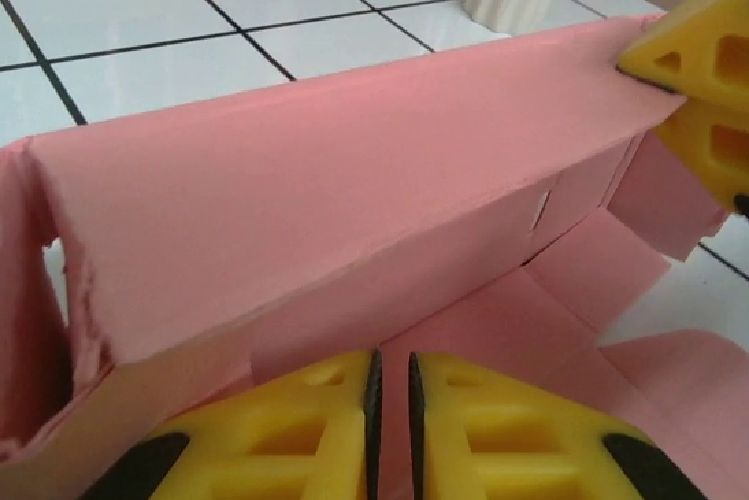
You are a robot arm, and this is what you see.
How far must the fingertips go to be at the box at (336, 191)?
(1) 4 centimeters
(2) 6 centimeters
(1)
